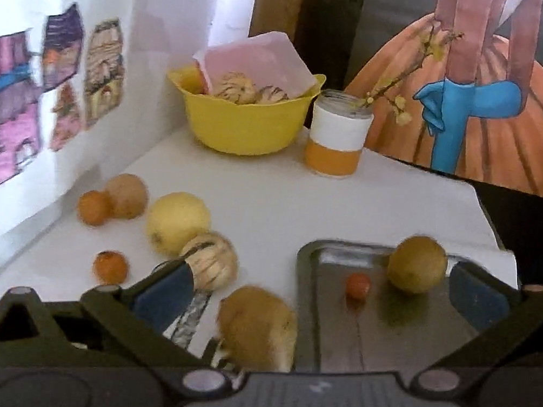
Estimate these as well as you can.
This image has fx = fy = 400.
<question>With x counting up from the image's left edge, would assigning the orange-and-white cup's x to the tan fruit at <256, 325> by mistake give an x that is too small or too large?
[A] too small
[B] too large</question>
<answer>[B] too large</answer>
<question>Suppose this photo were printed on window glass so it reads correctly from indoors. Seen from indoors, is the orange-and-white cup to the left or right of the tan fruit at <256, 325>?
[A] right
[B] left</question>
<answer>[A] right</answer>
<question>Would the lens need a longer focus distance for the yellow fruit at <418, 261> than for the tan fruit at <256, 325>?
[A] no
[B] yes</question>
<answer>[B] yes</answer>
